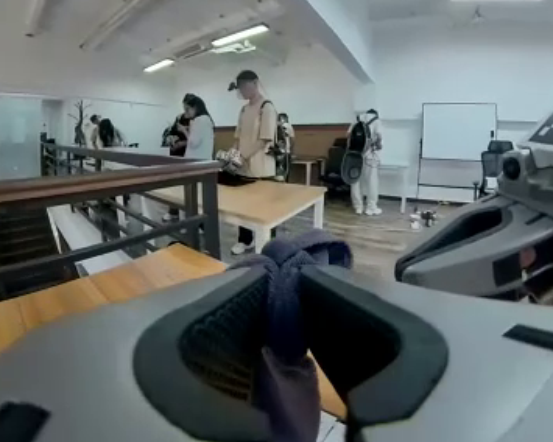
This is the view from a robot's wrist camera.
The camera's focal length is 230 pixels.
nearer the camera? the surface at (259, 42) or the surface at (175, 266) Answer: Closer: the surface at (175, 266)
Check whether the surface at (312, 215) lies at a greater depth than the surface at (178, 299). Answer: Yes.
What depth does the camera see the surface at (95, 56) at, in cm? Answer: It's roughly 358 cm from the lens.
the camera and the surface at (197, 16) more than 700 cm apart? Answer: No.
